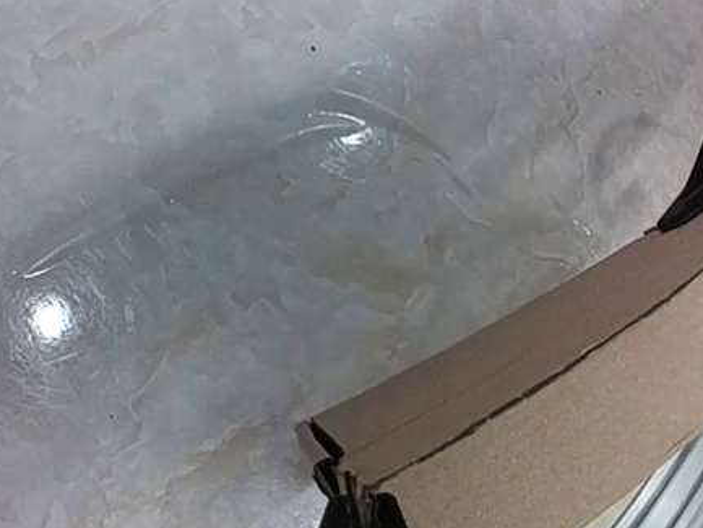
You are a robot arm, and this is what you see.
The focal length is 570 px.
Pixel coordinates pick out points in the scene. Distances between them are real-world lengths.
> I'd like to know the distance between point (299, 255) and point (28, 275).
12.1 centimeters
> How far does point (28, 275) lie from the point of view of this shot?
21.5 centimeters
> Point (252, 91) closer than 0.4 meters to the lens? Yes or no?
yes
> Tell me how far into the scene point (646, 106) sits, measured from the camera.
38.1 centimeters
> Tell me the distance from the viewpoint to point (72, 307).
22.0 centimeters
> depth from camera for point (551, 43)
35.4 centimeters
